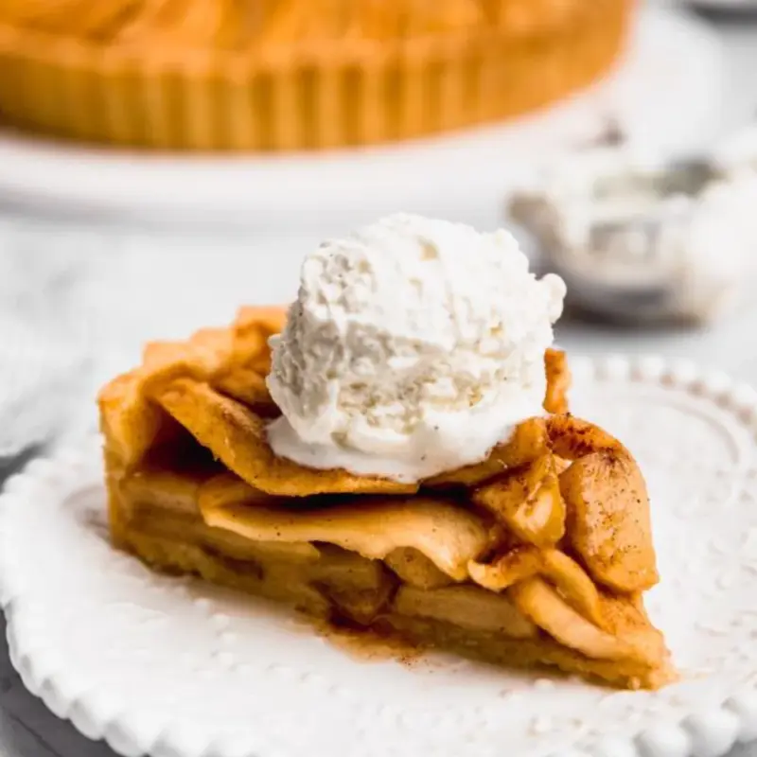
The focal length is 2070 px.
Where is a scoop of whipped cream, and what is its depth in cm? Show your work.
Location: (410, 350)
Edge pixels: (271, 432), (554, 276)
Span in pixels = sqrt((554 - 271)**2 + (432 - 276)**2) = 323 px
Actual span ~ 6.1 cm
Depth = focal length * actual span / span in pixels = 2070 * 6.1 / 323 = 39.1 cm
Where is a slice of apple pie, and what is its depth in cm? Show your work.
Location: (388, 536)
Edge pixels: (104, 436), (648, 588)
Span in pixels = sqrt((648 - 104)**2 + (588 - 436)**2) = 565 px
Actual span ~ 10.7 cm
Depth = focal length * actual span / span in pixels = 2070 * 10.7 / 565 = 39.2 cm
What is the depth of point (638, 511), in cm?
38.4
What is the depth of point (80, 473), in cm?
43.8
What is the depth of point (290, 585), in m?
0.403
